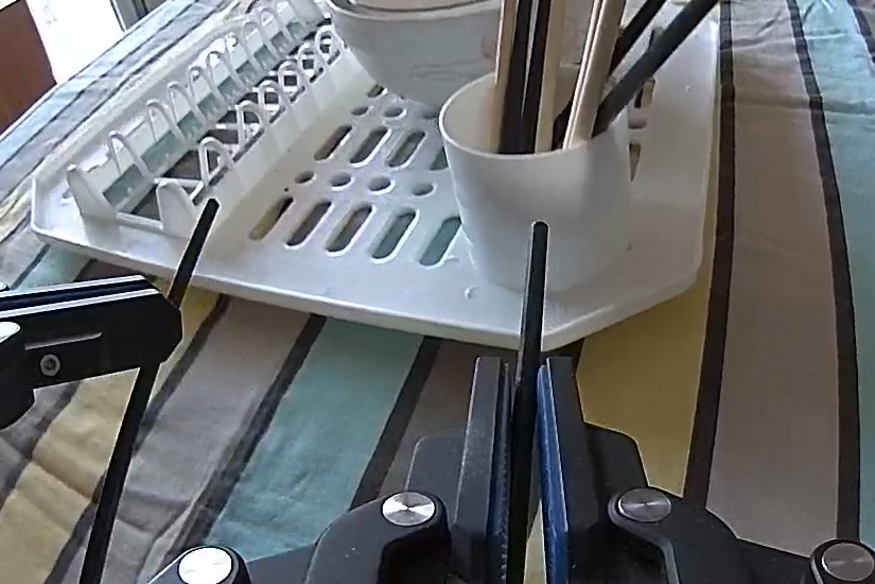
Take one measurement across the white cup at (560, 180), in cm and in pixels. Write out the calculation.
Actual size ≈ 6.2 cm
Edge pixels: (454, 188), (630, 176)
Apparent size = sqrt((630 - 454)^2 + (188 - 176)^2) = 176 px
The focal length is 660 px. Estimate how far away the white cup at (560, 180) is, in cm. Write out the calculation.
Depth = focal length * actual size / apparent size = 660 * 6.2 / 176 = 23.2 cm
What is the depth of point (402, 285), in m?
0.255
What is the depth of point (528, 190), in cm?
21.4
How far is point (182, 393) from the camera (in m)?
0.234
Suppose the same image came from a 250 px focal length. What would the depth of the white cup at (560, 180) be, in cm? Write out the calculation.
Depth = focal length * actual size / apparent size = 250 * 6.2 / 176 = 8.8 cm
